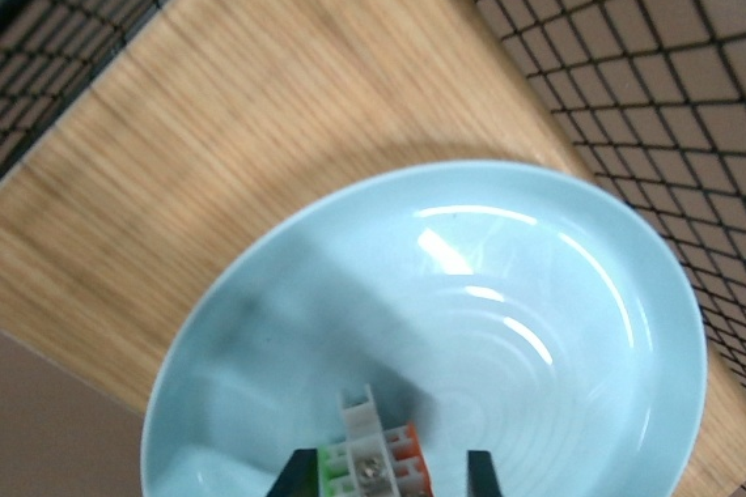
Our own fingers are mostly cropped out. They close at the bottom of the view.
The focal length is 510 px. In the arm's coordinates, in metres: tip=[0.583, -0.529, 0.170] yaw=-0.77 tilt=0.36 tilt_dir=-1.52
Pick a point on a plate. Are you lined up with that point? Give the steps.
Plate: at (513, 314)
Where the gripper would land: (391, 495)
Error right in the picture: about 0.046 m
Error up in the picture: about 0.053 m
Picture right, in the arm's axes = (cos(yaw), sin(yaw)) = (cos(-0.77), sin(-0.77)) = (0.718, -0.696)
Picture up, in the arm's axes = (-sin(yaw), cos(yaw)) = (0.696, 0.718)
Move = error right * picture right + error up * picture up = 0.046 * (0.718, -0.696) + 0.053 * (0.696, 0.718) = (0.070, 0.006) m
Target = tip + move = (0.583, -0.529) + (0.070, 0.006) = (0.653, -0.523) m
Distance to move = sqrt(0.070^2 + 0.006^2) = 0.070 m
Lined up (within 0.02 m)? 0.070 >= 0.02, so no
